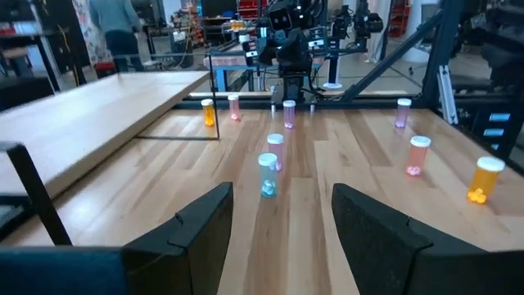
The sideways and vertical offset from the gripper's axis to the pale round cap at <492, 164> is 11.2 inches to the right and 3.0 inches down.
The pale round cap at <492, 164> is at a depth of 13.3 inches.
